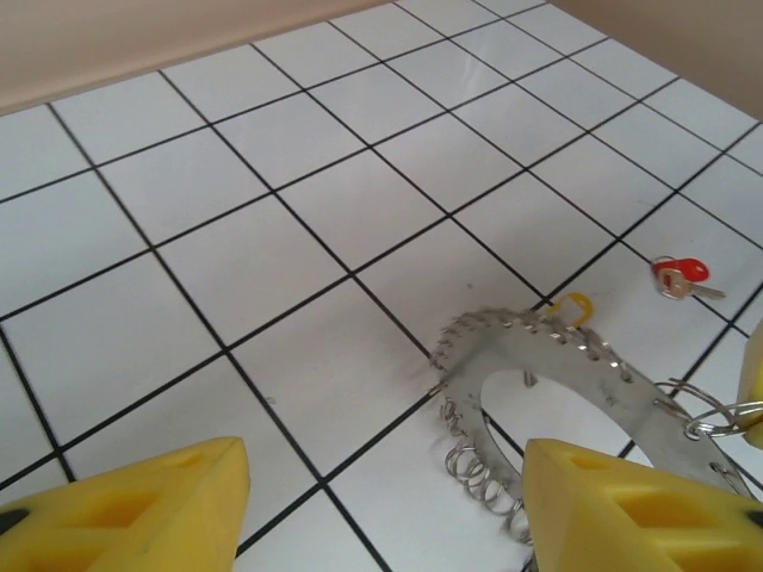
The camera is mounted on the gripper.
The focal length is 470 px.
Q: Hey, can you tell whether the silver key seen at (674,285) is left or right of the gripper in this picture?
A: right
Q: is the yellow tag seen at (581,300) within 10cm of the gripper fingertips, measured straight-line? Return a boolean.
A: False
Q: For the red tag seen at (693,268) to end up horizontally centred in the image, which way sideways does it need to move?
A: left
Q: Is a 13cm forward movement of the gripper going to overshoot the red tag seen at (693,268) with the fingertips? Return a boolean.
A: False
